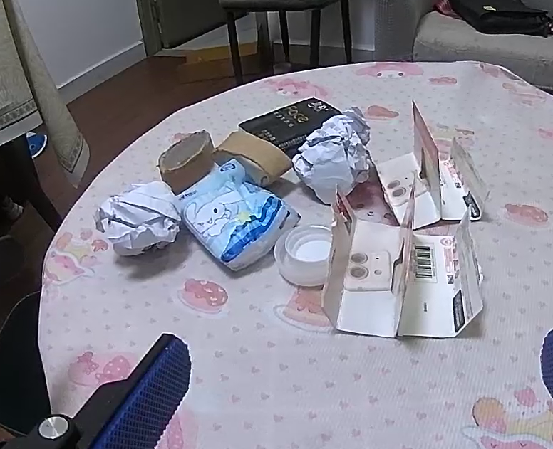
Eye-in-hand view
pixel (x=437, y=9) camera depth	1.233 m
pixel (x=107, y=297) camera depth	0.243 m
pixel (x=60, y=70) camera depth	1.951 m
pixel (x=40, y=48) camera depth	1.795 m
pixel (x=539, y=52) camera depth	0.911 m
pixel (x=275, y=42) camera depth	1.920 m
